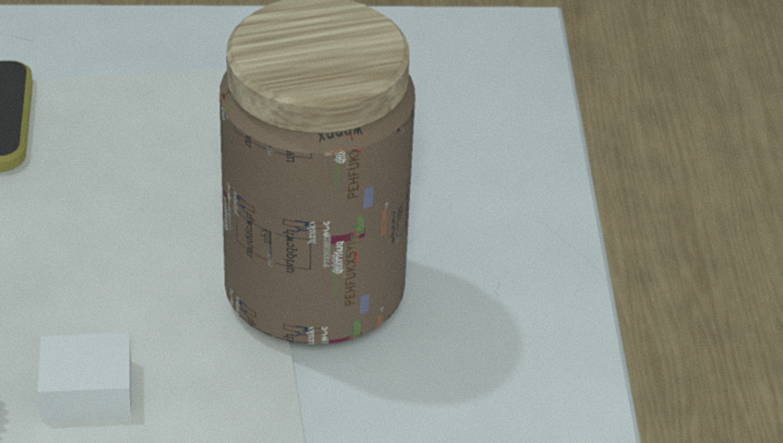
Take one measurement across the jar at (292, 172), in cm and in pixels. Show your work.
Real size ≈ 6.8 cm
Edge pixels: (222, 172), (411, 172)
Size in pixels = 411 - 222 = 189 px
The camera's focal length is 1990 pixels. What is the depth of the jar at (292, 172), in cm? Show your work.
Distance = focal length · real size / size in pixels = 1990 · 6.8 / 189 = 71.6 cm
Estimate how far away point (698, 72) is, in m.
2.442
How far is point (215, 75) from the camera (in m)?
0.871
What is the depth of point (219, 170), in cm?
82.3
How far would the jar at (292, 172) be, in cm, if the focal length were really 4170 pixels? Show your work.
Distance = focal length · real size / size in pixels = 4170 · 6.8 / 189 = 150.0 cm
